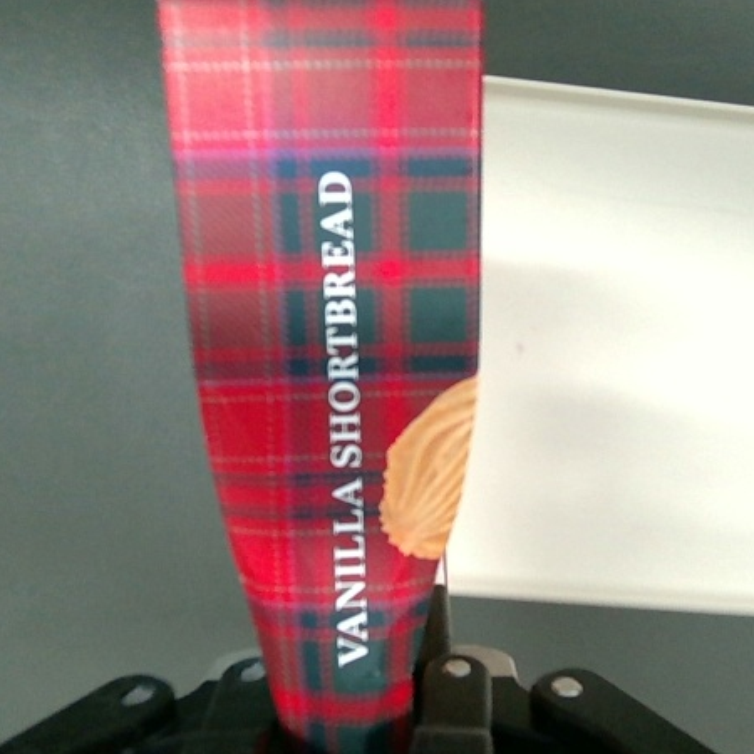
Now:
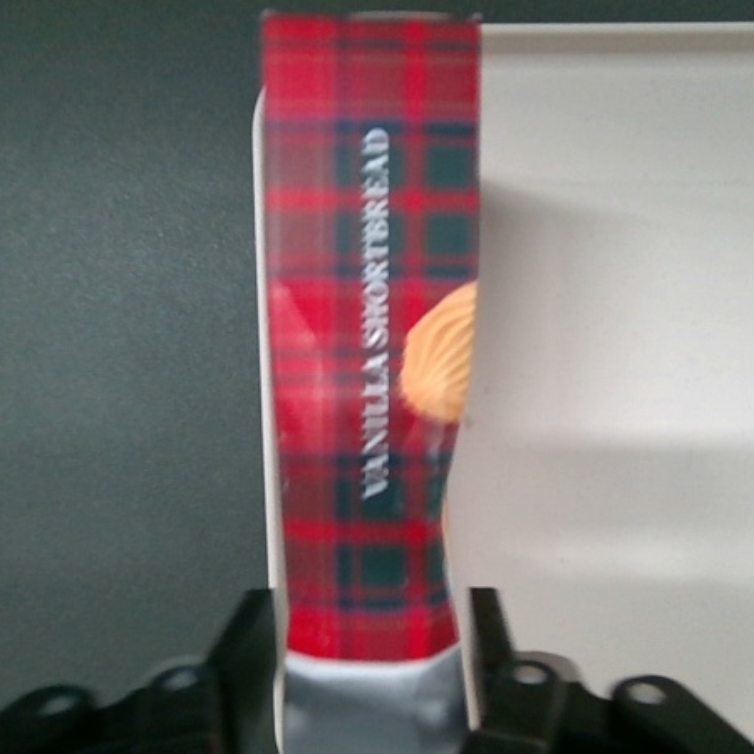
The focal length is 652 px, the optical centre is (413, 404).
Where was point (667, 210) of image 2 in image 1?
[666, 223]
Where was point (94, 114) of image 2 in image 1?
hidden
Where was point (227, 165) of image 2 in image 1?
hidden
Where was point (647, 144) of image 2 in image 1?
[660, 177]
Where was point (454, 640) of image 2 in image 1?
moved
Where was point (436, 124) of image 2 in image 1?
moved
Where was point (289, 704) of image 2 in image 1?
moved
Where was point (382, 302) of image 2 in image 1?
moved
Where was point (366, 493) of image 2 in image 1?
moved
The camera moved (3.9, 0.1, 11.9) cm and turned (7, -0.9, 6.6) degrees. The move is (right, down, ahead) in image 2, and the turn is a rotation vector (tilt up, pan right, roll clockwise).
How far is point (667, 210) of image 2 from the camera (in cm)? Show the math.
Match in image 1: (666, 223)
Lens distortion: small
Corrected for the turn = (666, 223) rotated by (-7, 0.9, -6.6) degrees = (653, 278)
Shift in y = 278 − 210 = 68 px
Pixels from centre = 278 − 404 = -126 px
Depth = (focal length × move down − pixels from centre × move ahead) ÷ shift = (652 × 0.1 − (-126) × 11.9) ÷ 68 = (65.2 − (-1499.4)) ÷ 68 = 1564.6 ÷ 68 = 23.0 cm
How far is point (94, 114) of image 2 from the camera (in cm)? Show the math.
Match in image 1: hidden, so can't triangulate
Depth ≈ 21.9 cm
